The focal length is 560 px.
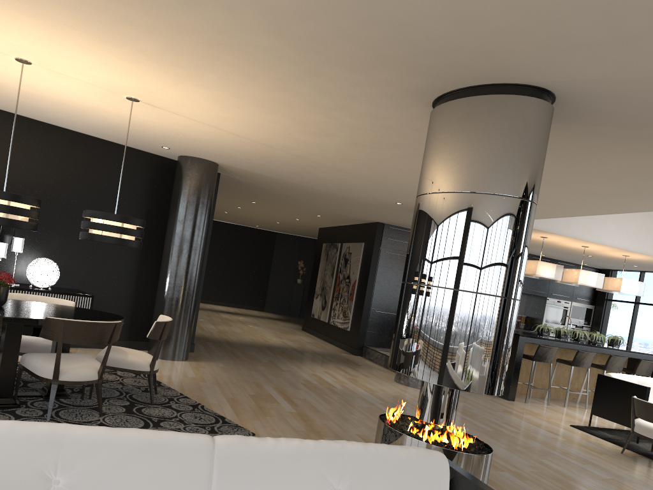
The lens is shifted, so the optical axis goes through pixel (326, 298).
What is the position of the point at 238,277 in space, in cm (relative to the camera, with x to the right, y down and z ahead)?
(-292, -72, 1873)

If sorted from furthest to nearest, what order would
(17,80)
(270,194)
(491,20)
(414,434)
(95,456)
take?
(270,194)
(17,80)
(414,434)
(491,20)
(95,456)

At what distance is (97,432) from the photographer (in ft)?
6.11

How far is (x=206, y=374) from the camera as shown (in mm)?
7037

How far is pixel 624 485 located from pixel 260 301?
1483 centimetres

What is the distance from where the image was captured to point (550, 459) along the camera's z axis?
5.70 metres

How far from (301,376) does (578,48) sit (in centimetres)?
596

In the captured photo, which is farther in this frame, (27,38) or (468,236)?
(27,38)

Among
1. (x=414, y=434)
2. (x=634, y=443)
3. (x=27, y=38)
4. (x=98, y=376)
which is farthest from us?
(x=634, y=443)

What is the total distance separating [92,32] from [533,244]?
909 centimetres

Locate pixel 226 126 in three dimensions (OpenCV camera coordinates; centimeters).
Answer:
(-97, -169, 549)

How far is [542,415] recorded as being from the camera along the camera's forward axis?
810cm

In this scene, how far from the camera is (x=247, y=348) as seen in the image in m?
9.86

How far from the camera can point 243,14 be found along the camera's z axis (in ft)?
9.83

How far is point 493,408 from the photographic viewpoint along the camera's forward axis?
317 inches

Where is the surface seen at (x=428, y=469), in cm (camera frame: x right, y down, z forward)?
(41, 67, 223)

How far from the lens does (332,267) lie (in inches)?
524

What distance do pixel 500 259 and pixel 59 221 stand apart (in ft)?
19.0

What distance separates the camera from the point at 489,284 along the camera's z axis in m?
3.34

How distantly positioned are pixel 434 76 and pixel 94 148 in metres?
5.28

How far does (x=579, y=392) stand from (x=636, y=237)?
286 cm

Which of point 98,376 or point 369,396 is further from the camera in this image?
point 369,396
